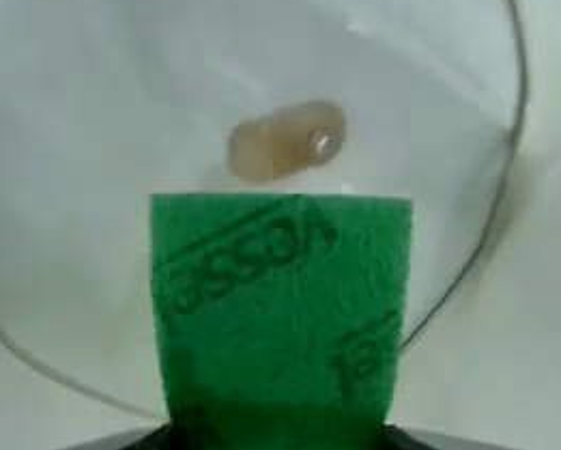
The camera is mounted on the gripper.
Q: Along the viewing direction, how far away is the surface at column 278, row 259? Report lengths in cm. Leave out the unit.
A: 8.6
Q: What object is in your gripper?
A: Sponge
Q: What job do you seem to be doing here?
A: Probably wiping up a spill
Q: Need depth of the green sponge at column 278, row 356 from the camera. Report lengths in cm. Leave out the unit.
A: 8.4
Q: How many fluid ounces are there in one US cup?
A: 8 fluid ounces
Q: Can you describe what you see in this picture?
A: I see a green sponge with dark lettering held in front of a glossy brownish blob on a pale, whitish surface, with thin curved lines on either side.
